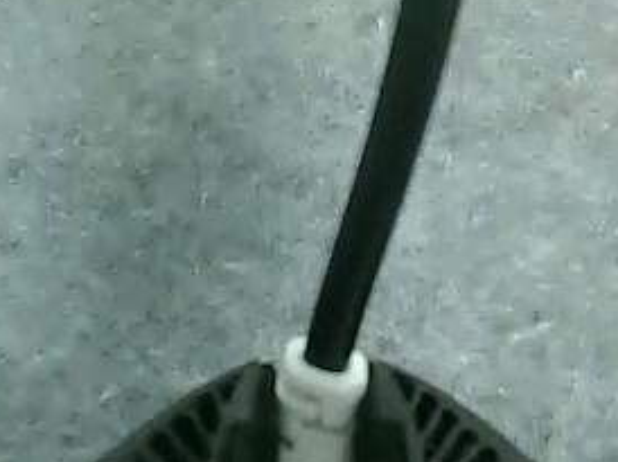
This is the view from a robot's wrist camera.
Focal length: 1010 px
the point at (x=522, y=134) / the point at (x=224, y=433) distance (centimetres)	19.8
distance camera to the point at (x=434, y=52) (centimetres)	10.3
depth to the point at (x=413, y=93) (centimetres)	10.5
